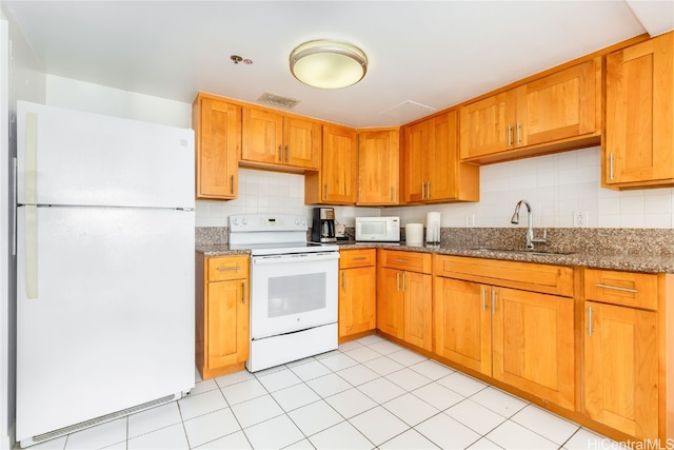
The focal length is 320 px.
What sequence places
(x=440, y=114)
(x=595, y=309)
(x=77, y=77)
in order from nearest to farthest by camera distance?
(x=595, y=309)
(x=77, y=77)
(x=440, y=114)

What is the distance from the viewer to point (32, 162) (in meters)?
1.51

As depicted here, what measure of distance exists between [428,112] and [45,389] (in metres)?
3.23

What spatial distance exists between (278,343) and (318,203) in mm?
1430

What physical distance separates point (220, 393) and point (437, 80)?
262 cm

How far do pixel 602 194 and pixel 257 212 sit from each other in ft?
8.90

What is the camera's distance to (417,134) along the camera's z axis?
10.2 feet

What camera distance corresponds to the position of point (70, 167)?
62.7 inches

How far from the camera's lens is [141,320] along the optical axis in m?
1.78

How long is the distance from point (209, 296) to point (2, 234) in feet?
3.68

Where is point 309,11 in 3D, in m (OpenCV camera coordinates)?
(-0.14, -1.06, 1.57)

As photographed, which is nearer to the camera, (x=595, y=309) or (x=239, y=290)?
(x=595, y=309)

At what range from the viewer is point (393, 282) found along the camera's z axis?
2830 millimetres

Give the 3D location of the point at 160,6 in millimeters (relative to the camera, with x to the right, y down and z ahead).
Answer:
(-864, -1068, 1551)

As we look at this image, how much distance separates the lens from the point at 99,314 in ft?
5.48

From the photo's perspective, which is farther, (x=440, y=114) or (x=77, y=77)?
(x=440, y=114)

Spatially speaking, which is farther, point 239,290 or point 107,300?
point 239,290

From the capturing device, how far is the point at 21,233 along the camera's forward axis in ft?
4.93

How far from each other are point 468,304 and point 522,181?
112 cm

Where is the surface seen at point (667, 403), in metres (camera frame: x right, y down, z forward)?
(1.48, 0.80, 1.42)

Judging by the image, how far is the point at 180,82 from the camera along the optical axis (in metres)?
2.34

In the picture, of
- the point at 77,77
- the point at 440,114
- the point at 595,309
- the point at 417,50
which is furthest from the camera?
the point at 440,114

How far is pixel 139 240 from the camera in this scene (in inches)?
70.0
